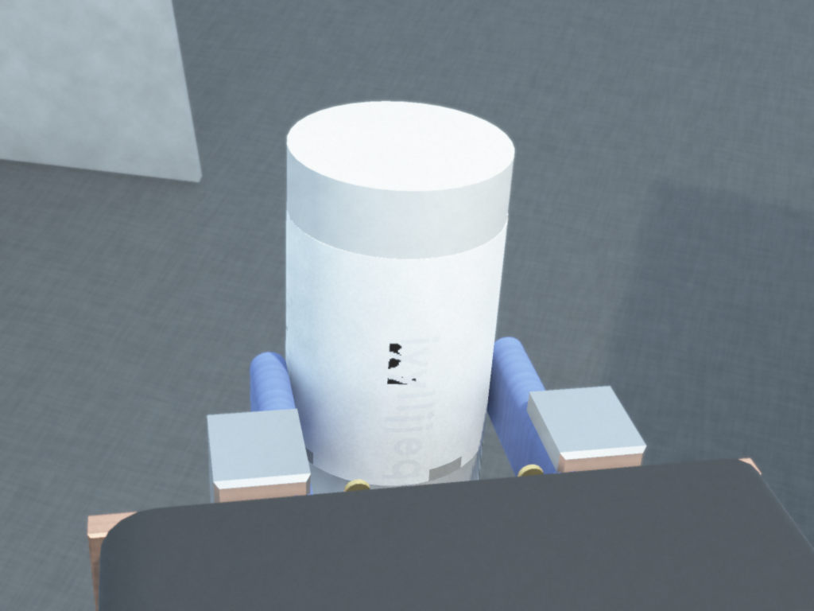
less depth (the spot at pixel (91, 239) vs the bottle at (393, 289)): bottle at (393, 289)
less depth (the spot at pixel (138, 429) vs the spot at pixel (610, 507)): spot at pixel (610, 507)
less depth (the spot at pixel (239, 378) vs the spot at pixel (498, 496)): spot at pixel (498, 496)
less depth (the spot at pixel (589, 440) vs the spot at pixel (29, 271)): spot at pixel (589, 440)
